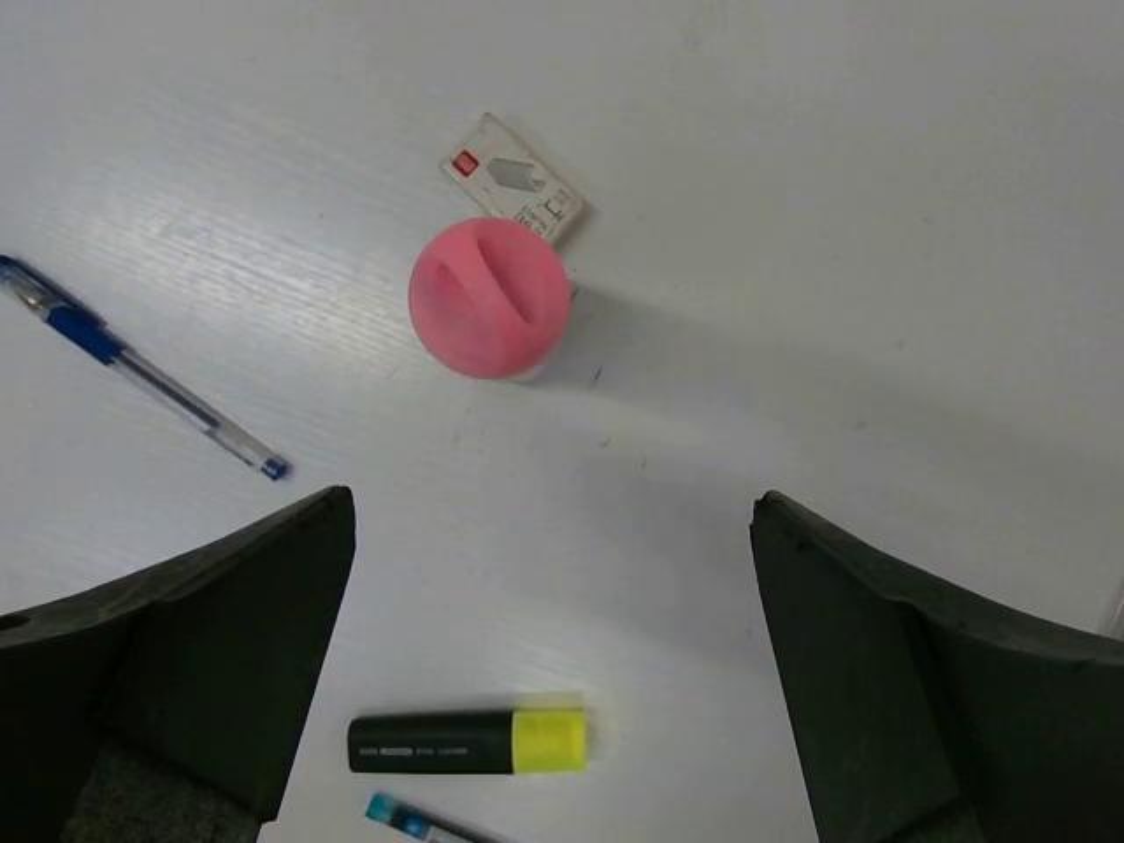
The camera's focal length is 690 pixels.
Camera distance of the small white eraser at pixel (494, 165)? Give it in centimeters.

The camera is 27.8 cm from the small white eraser at pixel (494, 165).

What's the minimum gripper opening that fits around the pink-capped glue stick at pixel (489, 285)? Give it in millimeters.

roughly 40 mm

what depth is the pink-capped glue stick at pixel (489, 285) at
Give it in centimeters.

The camera is 16.6 cm from the pink-capped glue stick at pixel (489, 285).

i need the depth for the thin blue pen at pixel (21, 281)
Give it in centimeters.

The camera is 28.3 cm from the thin blue pen at pixel (21, 281).

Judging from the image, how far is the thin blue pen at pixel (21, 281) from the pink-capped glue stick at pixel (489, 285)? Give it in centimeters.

Best guess: 24.1 cm.

